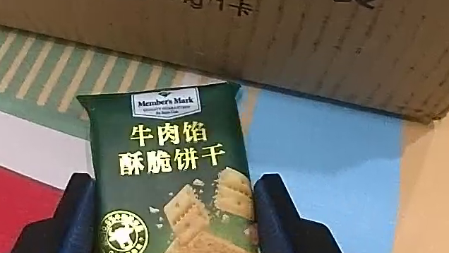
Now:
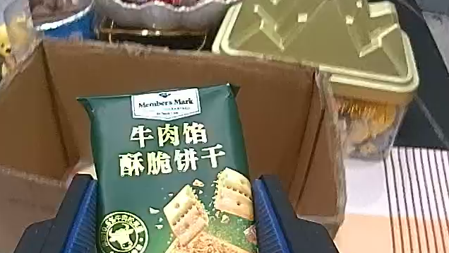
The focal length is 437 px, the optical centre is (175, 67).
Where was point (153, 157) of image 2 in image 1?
moved
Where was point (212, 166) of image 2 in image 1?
moved
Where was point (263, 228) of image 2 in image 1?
on the gripper
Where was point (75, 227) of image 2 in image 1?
on the gripper
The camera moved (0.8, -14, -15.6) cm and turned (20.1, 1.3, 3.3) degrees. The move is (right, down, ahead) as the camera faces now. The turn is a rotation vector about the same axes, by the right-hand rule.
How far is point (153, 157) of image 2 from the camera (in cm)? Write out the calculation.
In image 1: it moved, so can't triangulate
Depth ~ 12.0 cm
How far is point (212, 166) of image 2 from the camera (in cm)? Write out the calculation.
In image 1: it moved, so can't triangulate
Depth ~ 11.9 cm
